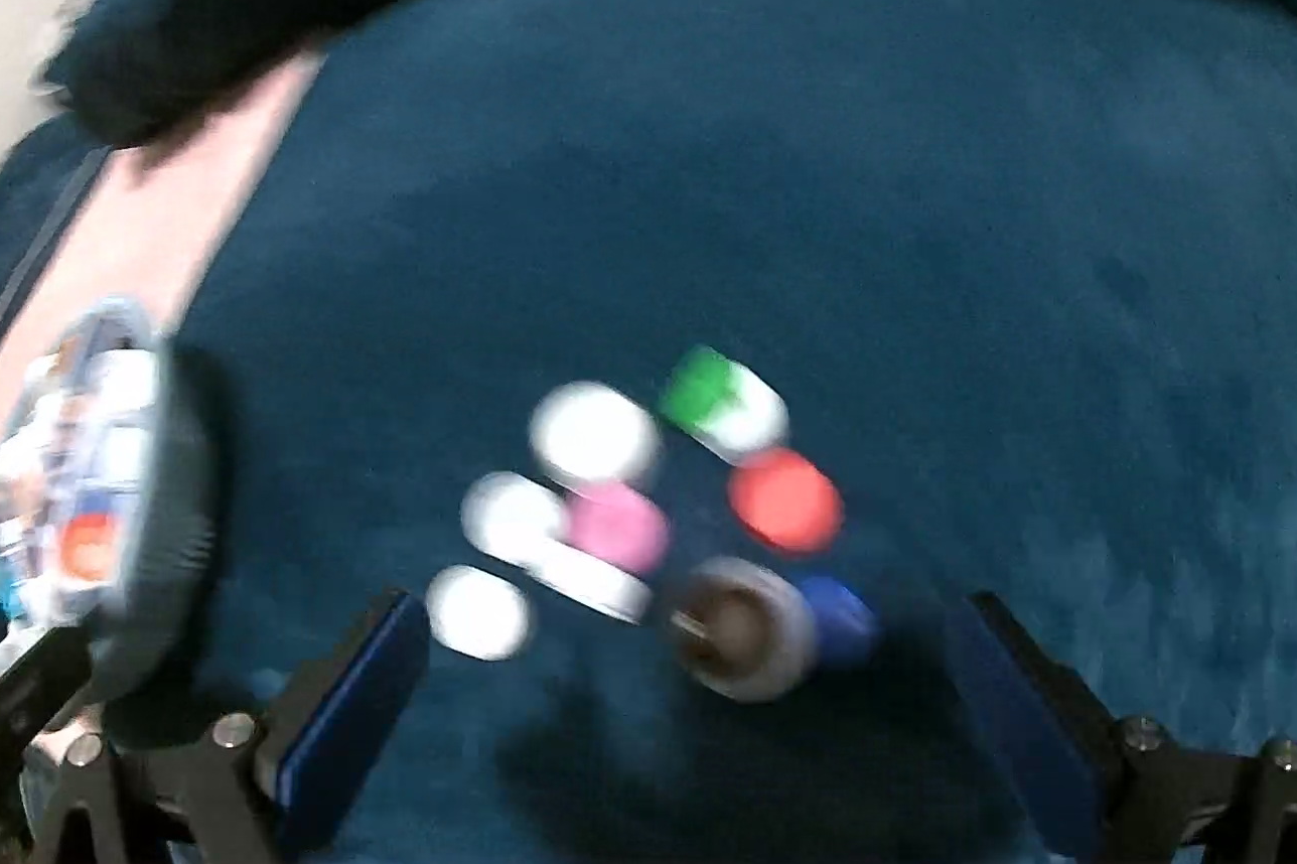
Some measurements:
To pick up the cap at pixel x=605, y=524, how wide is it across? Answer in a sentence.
It's about 0.036m across.
